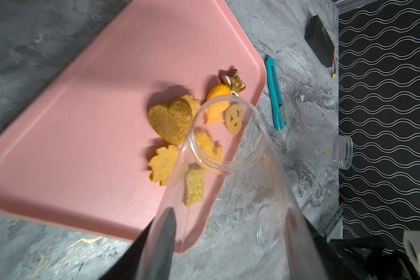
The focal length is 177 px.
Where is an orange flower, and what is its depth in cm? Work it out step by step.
Location: (165, 165)
Opposite edges: (151, 158), (173, 168)
Size in pixels = √((173 - 151)² + (168 - 158)²) = 24 px
Physical size ≈ 2.7 cm
Distance from the camera = focal length × physical size / size in pixels = 177 × 2.7 / 24 = 19.9 cm
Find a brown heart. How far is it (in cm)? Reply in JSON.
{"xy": [171, 124], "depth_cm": 20.3}
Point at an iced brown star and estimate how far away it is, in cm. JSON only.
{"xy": [234, 82], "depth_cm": 27.2}
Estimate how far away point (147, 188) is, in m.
0.203
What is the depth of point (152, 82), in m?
0.206
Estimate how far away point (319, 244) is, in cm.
6.8
